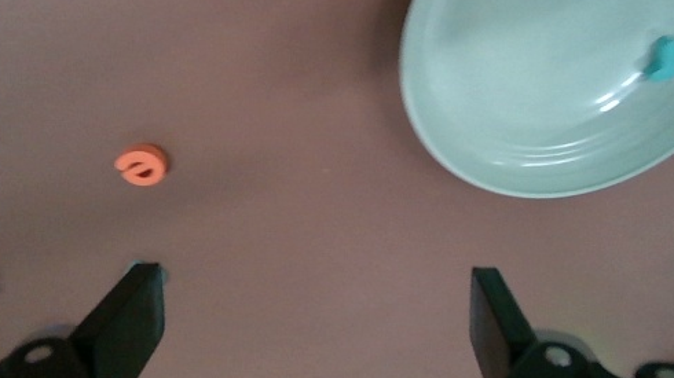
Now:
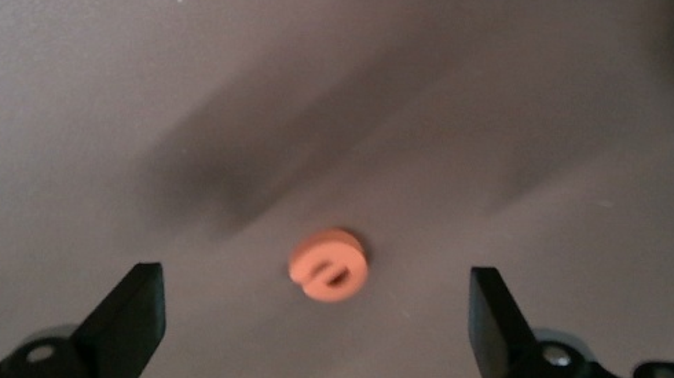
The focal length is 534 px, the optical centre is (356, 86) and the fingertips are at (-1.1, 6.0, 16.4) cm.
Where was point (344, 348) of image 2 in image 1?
[146, 215]
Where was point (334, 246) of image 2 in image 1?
[145, 154]
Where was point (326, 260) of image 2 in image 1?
[138, 161]
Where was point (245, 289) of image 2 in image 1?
[86, 167]
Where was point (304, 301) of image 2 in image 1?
[121, 181]
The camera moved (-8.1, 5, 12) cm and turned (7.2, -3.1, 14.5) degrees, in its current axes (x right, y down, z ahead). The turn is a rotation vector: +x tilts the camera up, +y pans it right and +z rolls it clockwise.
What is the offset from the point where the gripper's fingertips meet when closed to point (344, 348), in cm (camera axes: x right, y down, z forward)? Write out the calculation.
Same point in image 1: (146, 215)
Lens distortion: small
Corrected for the turn = (146, 215) rotated by (-7.2, 3.1, -14.5) degrees = (218, 332)
Disparity in x = 218 - 344 = -126 px
Pixels from centre = 218 - 356 = -138 px
Depth = (focal length * move right - pixels from centre * move ahead) / disparity = (534 * (-8.1) - (-138) * 12) / (-126) = (-4325.4 - (-1656)) / (-126) = -2669.4 / (-126) = 21.2 cm
Right of the camera = (x - centre x) * depth / focal length = (344 - 356) * 21.2 / 534 = -0.5 cm
Down from the camera = (y - centre y) * depth / focal length = (348 - 86) * 21.2 / 534 = 10.4 cm
Offset = (right, down, depth) - fingertips = (-0.5, 10.4, 21.2) - (-1.1, 6.0, 16.4) = (0.6, 4.4, 4.8) cm
Would the fingertips close on that exact spot? no
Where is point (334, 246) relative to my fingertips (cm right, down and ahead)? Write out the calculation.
Same point in image 1: (145, 154)
Lens distortion: small
Corrected for the turn = (145, 154) rotated by (-7.2, 3.1, -14.5) degrees = (204, 269)
Disparity in x = 204 - 334 = -130 px
Pixels from centre = 204 - 356 = -152 px
Depth = (focal length * move right - pixels from centre * move ahead) / disparity = (534 * (-8.1) - (-152) * 12) / (-130) = (-4325.4 - (-1824)) / (-130) = -2501.4 / (-130) = 19.2 cm
Right of the camera = (x - centre x) * depth / focal length = (334 - 356) * 19.2 / 534 = -0.8 cm
Down from the camera = (y - centre y) * depth / focal length = (246 - 86) * 19.2 / 534 = 5.8 cm
Offset = (right, down, depth) - fingertips = (-0.8, 5.8, 19.2) - (-1.1, 6.0, 16.4) = (0.3, -0.2, 2.8) cm
Would the fingertips close on that exact spot? no
